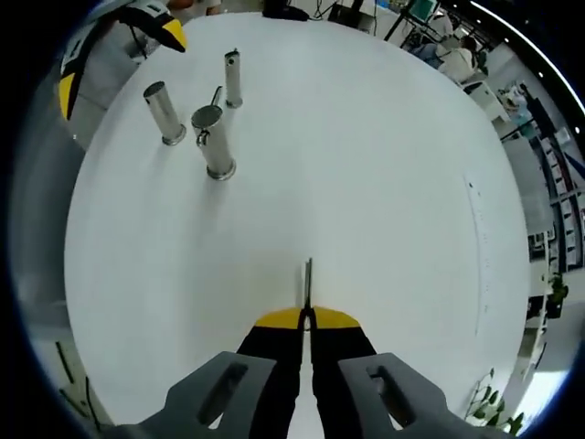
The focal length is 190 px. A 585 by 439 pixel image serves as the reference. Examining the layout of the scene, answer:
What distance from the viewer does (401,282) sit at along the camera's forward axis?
164 millimetres

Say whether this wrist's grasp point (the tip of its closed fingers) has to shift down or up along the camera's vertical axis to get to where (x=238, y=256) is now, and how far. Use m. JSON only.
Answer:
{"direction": "up", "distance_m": 0.037}

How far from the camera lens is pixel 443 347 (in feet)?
0.524

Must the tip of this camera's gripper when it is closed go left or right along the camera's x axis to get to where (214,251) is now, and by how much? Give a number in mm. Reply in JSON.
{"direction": "left", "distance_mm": 70}

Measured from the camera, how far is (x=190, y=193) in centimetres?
14.0

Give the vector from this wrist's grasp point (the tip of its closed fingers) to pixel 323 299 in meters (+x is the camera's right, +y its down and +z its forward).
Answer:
(0.013, -0.002, 0.020)

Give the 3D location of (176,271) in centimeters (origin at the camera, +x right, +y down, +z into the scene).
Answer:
(-9.6, 3.7, 12.4)

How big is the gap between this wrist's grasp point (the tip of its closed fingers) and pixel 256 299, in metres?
0.039

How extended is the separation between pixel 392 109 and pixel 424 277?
22.9cm

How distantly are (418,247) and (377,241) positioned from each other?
5.4 cm

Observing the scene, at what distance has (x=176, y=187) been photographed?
0.138m

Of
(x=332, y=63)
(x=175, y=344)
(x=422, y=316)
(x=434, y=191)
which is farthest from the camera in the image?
(x=332, y=63)

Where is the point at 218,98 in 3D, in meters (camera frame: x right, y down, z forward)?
(-0.092, -0.137, 0.166)

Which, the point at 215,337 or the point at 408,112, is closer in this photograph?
the point at 215,337

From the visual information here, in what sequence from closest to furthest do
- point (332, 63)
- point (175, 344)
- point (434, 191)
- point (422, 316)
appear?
point (175, 344)
point (422, 316)
point (434, 191)
point (332, 63)

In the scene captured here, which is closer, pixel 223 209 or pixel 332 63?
pixel 223 209

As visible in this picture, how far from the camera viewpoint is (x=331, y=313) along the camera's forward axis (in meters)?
0.100

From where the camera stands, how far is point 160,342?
0.345ft

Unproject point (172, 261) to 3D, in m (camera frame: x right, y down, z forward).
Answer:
(-0.101, 0.029, 0.125)

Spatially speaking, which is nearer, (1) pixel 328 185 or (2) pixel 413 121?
(1) pixel 328 185

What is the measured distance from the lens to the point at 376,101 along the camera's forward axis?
0.219 m

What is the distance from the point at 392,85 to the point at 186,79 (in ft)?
1.056

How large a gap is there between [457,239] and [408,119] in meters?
0.186

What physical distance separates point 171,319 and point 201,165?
13.1cm

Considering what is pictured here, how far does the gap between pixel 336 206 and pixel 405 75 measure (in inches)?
14.77

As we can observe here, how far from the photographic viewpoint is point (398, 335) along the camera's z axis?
0.151 metres

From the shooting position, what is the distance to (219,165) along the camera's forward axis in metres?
0.132
